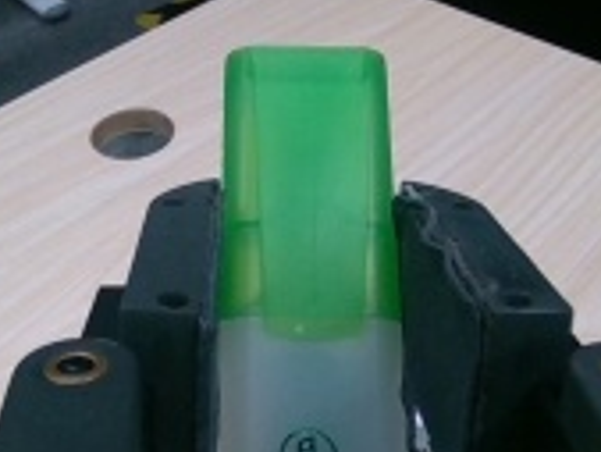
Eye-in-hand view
distance from camera to the highlighter @ (307, 247)?
A) 4 inches
B) 2 inches
Answer:
A
Out of point (161, 169) and point (51, 314), which is closer in?
A) point (51, 314)
B) point (161, 169)
Answer:
A
Estimate the camera's range to point (496, 300).
A) 3 inches
B) 2 inches
Answer:
A
